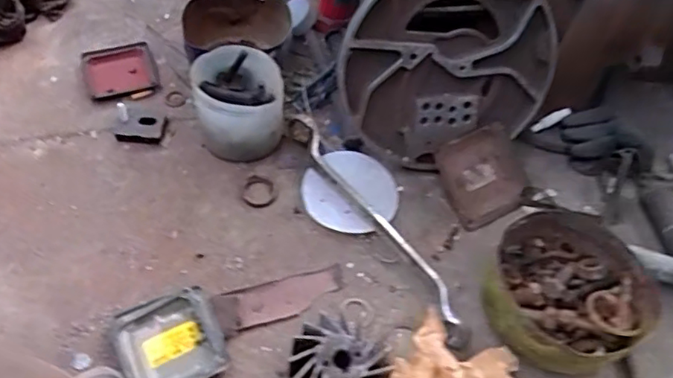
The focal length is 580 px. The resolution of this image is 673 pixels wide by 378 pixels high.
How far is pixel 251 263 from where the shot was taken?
29.92 inches

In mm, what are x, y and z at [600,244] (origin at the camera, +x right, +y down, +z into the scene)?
(325, 67, 763)

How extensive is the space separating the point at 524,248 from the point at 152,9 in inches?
29.94

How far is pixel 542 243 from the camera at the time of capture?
0.78 m

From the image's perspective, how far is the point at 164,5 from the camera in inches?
41.26

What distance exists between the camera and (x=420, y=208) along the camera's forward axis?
2.789 feet

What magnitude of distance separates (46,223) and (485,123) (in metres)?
0.63

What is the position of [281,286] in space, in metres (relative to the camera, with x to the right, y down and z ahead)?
(-0.071, 0.123, 0.742)

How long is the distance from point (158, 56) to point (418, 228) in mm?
520

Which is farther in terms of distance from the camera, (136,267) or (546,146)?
(546,146)

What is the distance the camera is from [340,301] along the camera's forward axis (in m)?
0.75

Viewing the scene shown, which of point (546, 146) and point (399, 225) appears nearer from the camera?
point (399, 225)

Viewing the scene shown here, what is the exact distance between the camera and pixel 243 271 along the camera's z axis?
0.75 meters

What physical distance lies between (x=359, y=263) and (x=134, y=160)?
35.9 centimetres

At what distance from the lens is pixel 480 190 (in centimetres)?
86.0

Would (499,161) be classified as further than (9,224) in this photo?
Yes

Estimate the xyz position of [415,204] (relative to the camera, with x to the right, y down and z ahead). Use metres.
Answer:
(0.112, 0.021, 0.854)

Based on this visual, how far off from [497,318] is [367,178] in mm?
270

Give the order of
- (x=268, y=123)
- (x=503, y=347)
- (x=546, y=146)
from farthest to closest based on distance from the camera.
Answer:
1. (x=546, y=146)
2. (x=268, y=123)
3. (x=503, y=347)

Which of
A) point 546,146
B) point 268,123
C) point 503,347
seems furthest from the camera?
point 546,146

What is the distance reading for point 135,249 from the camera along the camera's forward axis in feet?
2.46

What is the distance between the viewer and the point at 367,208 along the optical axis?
2.631ft

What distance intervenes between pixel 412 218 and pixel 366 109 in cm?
16.8
